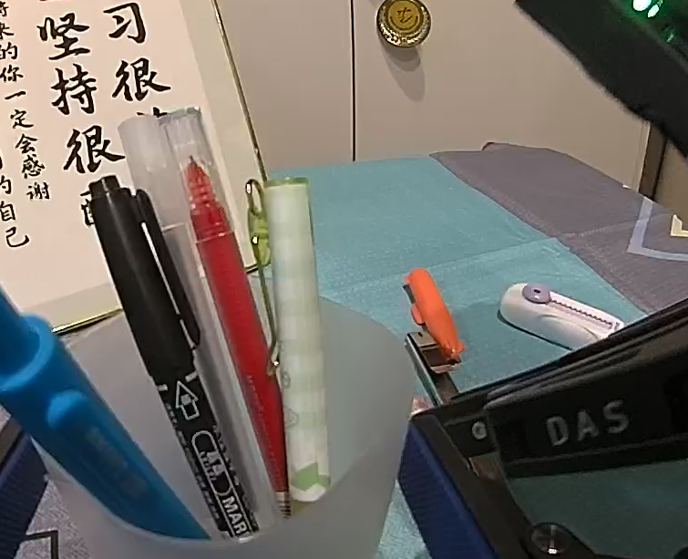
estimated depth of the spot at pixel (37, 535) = 16 cm
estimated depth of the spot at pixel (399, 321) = 28 cm
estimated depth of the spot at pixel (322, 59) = 60 cm
